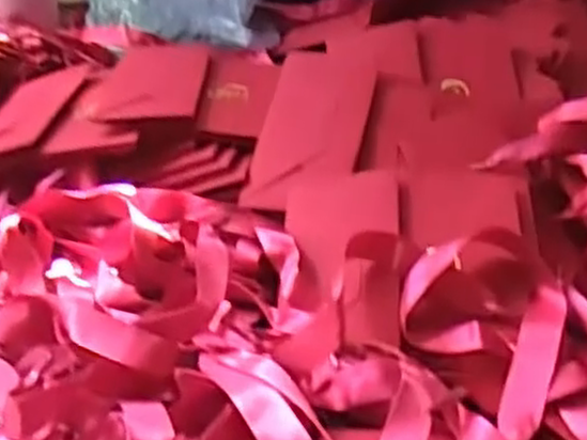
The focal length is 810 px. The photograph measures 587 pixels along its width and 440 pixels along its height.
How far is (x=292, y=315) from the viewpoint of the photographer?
46.3 cm

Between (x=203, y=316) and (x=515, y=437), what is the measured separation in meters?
0.17

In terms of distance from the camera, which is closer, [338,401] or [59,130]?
[338,401]

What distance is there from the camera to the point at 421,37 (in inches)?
25.28

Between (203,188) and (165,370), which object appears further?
(203,188)

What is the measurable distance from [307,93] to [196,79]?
10.7cm

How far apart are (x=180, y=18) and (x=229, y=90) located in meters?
0.32

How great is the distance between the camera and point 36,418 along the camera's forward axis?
0.37 metres

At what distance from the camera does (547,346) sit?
414 mm

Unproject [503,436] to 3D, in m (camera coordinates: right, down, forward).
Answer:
(0.100, 0.104, 0.387)

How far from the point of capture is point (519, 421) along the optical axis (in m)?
0.39

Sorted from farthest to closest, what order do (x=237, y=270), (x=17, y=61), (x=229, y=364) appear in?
(x=17, y=61) > (x=237, y=270) > (x=229, y=364)

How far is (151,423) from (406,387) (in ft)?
0.40

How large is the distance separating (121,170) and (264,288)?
15.8 centimetres

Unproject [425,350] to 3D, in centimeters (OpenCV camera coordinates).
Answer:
(6.9, 6.9, 42.6)

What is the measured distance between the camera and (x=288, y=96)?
1.908 feet

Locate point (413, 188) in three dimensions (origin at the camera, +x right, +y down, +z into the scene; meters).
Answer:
(0.075, -0.020, 0.508)

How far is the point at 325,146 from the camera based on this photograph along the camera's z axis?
1.810 ft

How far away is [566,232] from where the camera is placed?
1.649 ft

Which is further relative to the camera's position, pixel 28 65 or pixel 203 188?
pixel 28 65

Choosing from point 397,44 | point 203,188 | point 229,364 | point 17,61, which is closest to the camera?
point 229,364

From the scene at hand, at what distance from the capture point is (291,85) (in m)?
0.59

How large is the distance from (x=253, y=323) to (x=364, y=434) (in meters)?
0.10
